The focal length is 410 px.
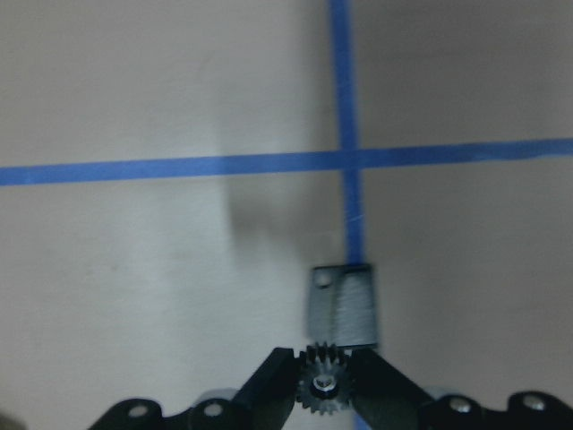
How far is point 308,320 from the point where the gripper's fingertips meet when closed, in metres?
0.070

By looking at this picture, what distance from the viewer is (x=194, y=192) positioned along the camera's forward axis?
0.216 meters

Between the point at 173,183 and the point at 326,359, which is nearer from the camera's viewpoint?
the point at 326,359

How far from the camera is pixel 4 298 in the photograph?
8.84 inches

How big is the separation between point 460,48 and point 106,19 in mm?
170

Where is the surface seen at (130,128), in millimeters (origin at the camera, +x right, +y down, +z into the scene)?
(-81, -43, 210)

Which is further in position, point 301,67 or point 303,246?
point 303,246

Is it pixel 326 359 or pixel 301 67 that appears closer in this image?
pixel 326 359

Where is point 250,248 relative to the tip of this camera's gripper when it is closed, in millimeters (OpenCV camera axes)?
(-33, -40, 62)

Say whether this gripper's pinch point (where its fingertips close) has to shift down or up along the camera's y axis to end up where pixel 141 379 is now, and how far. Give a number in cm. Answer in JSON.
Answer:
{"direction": "down", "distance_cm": 3.7}

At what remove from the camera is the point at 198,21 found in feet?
0.651

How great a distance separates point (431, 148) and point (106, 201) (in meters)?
0.169

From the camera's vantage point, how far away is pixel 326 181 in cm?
21.3

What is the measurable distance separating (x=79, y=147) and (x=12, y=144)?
0.107 feet

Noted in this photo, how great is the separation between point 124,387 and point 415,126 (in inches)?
8.51

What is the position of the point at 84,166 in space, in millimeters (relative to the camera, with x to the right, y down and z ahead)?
(-105, -25, 212)

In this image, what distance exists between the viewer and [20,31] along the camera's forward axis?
0.197 metres

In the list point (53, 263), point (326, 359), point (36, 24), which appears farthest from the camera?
point (53, 263)

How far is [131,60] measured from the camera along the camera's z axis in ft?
0.663

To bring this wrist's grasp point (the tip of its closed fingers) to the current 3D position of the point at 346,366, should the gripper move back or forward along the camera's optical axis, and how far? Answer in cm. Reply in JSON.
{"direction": "back", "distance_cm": 2.1}

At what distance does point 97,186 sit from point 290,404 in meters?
0.158

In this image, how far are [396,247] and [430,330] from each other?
0.052m

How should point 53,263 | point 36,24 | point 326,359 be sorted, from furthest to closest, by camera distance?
point 53,263, point 36,24, point 326,359

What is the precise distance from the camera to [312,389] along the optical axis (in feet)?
0.457

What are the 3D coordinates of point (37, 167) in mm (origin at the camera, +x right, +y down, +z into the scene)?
(-129, -24, 210)

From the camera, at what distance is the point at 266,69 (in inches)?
7.94

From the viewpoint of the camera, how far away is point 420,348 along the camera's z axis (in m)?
0.232
